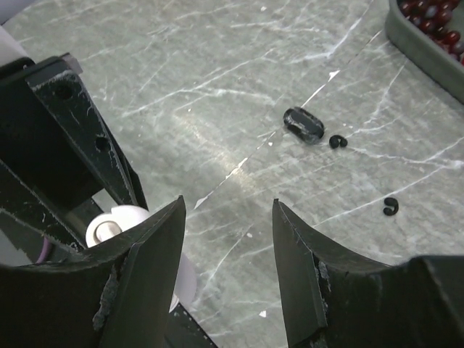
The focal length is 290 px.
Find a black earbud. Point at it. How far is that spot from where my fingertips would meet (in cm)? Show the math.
Where the fingertips would meet: pixel (227, 208), depth ≈ 14.9 cm
Black earbud: pixel (390, 202), depth ≈ 40.5 cm
Forward = object depth - fingertip depth = 40.5 - 14.9 = 25.6 cm
Right of the fingertips ≈ 22.4 cm
Down from the fingertips ≈ 2.5 cm
Total distance = √(forward² + right² + down²) = √(25.6² + 22.4² + 2.5²) = 34.1 cm
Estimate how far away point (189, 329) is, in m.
0.382
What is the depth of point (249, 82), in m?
0.473
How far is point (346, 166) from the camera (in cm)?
43.2
